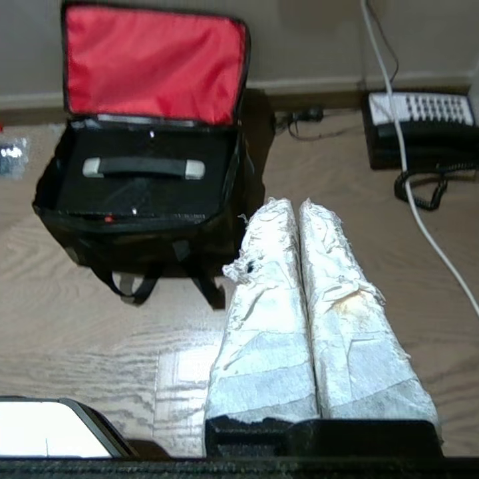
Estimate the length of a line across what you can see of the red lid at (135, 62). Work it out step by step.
Actual size ≈ 30.8 cm
Edges: (66, 57), (246, 71)
Size in pixels = √((246 - 66)² + (71 - 57)²) = 181 px
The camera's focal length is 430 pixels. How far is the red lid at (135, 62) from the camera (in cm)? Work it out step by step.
Distance = focal length · actual size / size in pixels = 430 · 30.8 / 181 = 73.2 cm
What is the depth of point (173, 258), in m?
0.719
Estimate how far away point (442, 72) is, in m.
0.845
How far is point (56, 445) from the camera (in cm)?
42.0
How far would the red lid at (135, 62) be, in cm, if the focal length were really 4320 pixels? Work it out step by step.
Distance = focal length · actual size / size in pixels = 4320 · 30.8 / 181 = 735.1 cm
